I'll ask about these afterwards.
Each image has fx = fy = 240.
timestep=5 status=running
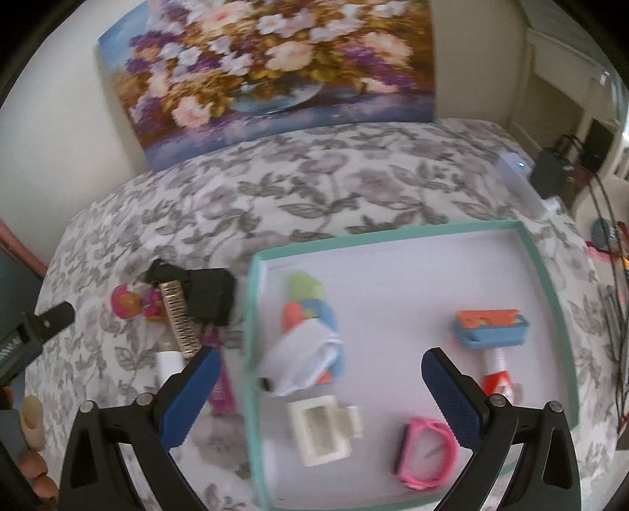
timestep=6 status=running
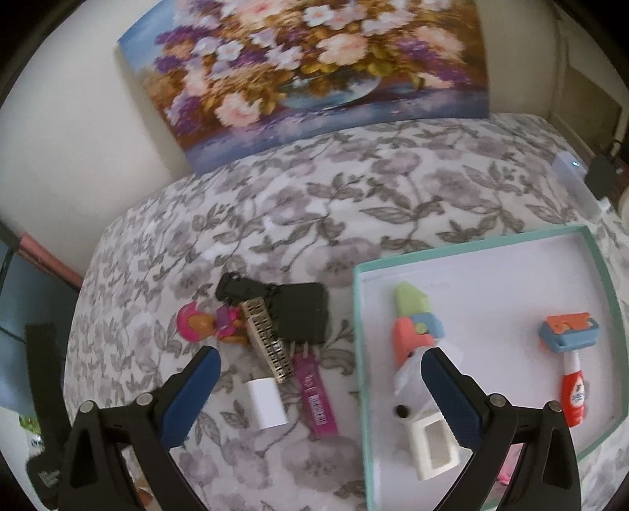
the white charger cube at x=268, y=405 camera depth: 16.6 centimetres.
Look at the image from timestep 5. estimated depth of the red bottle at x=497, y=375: 14.1 centimetres.
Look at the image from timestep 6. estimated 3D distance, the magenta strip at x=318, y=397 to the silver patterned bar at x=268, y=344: 6.3 centimetres.
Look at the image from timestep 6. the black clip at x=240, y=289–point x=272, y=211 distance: 12.5 centimetres.
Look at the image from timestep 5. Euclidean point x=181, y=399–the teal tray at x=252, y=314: 12.7 centimetres.
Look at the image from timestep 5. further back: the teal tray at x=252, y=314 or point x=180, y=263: Point x=180, y=263.
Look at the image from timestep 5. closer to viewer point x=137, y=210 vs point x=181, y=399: Point x=181, y=399.
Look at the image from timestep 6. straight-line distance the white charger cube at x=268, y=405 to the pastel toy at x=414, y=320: 13.3 centimetres.
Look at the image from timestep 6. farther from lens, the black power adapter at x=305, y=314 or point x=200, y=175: Point x=200, y=175.
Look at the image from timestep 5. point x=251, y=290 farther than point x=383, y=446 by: 5.1 centimetres.
